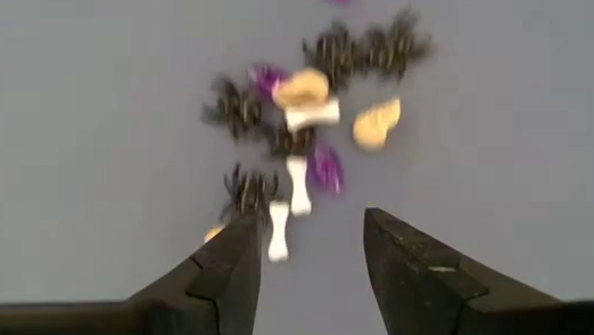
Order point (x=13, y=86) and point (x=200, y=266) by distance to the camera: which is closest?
point (x=200, y=266)
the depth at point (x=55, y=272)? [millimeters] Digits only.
175
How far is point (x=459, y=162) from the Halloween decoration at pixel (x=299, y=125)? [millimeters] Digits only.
73
